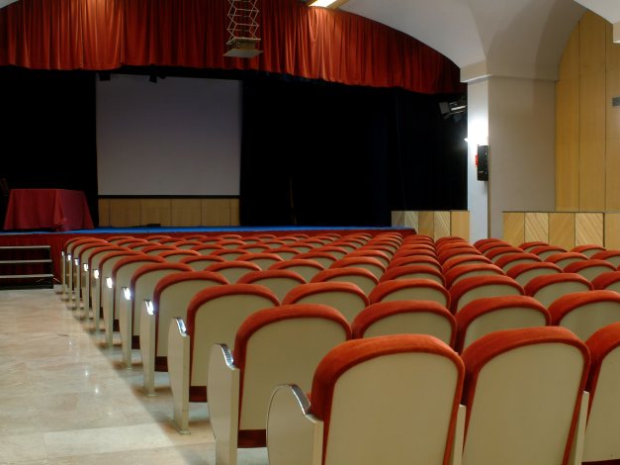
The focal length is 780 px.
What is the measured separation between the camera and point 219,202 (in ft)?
64.0

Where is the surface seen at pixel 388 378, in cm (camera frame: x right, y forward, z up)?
(22, 223, -42)

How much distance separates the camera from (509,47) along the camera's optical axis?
15.8 meters

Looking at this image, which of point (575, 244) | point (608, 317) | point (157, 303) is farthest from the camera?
point (575, 244)

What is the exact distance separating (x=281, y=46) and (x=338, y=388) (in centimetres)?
1412

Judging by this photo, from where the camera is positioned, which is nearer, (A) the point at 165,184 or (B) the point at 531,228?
(B) the point at 531,228

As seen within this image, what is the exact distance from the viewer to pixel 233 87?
63.9ft

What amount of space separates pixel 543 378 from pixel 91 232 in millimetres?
12101

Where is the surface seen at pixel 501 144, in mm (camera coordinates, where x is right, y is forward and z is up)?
(3996, 16169, 1823)

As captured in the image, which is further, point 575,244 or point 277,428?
point 575,244

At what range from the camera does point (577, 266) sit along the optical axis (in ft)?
19.1

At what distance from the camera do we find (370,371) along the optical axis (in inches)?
86.8

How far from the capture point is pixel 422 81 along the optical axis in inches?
675

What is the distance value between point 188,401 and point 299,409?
1.69 metres

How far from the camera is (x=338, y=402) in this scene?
7.24 feet

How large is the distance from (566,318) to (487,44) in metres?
13.0

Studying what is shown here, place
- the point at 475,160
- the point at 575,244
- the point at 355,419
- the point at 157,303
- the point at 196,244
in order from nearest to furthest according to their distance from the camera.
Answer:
the point at 355,419
the point at 157,303
the point at 196,244
the point at 575,244
the point at 475,160

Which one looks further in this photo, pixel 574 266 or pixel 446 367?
pixel 574 266

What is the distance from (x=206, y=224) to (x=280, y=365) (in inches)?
645

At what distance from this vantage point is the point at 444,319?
3.28 meters

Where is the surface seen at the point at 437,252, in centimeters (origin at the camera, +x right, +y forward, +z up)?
(139, 847, -22)

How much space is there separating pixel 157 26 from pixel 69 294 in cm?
679

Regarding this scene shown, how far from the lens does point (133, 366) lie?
565 centimetres
